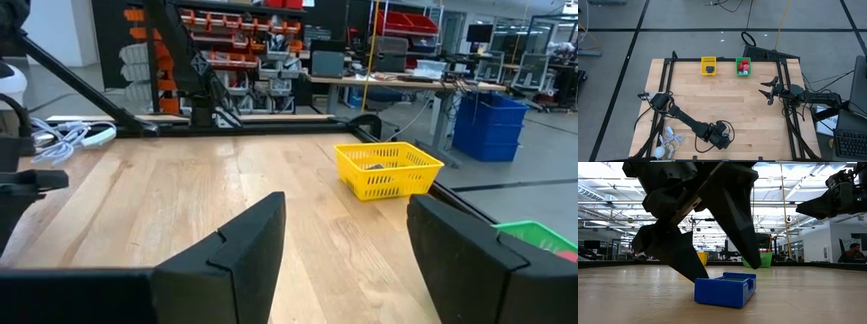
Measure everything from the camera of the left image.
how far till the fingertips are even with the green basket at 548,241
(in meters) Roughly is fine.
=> About 0.18 meters.
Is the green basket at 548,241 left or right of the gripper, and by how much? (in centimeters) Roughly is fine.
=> I'd say 24 centimeters right.
